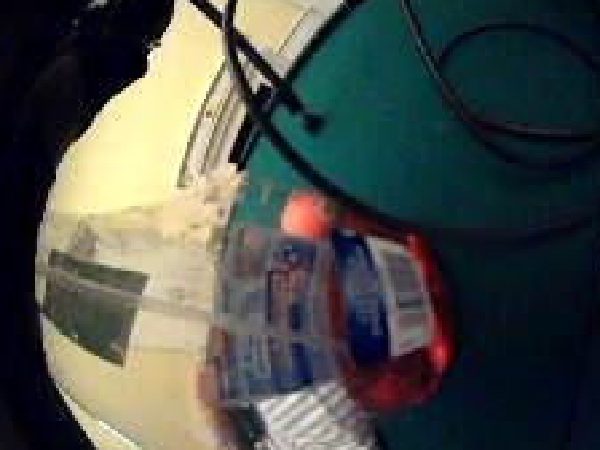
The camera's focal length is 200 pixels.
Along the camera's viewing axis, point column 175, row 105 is 214 cm out.
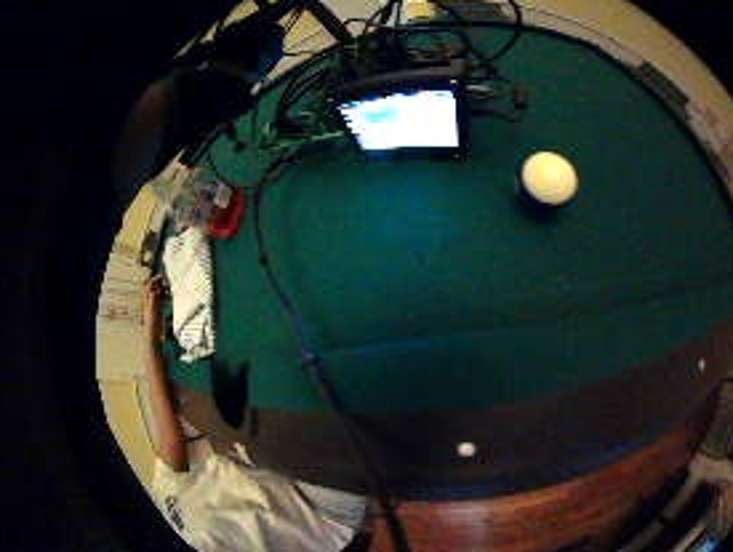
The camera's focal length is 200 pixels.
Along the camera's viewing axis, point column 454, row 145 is 17 cm out.
